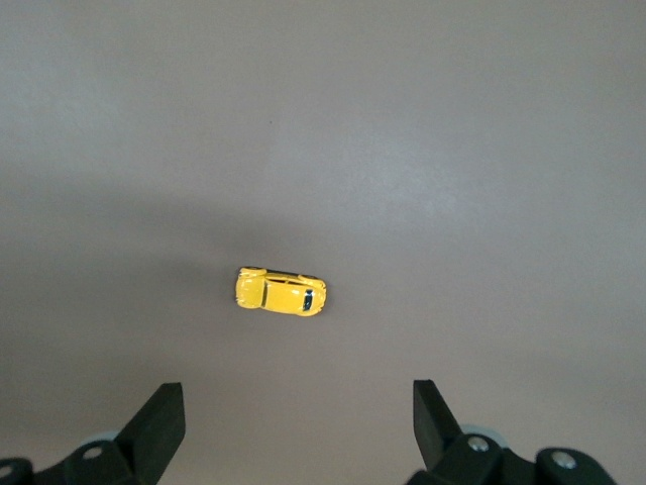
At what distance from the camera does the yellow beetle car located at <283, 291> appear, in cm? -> 43.2 cm.
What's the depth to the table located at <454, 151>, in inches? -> 18.1 in.
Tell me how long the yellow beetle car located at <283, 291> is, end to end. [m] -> 0.104 m.
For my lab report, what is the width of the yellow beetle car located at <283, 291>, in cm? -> 4.4 cm.
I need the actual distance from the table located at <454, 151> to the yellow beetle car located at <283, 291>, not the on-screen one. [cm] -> 25.8 cm.
